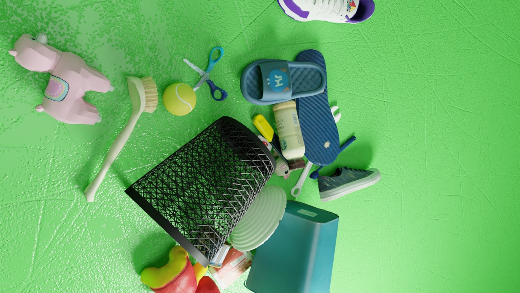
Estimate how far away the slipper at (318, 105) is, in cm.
93.8
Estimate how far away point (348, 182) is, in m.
1.048
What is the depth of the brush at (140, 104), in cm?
71.0
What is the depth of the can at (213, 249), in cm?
87.6
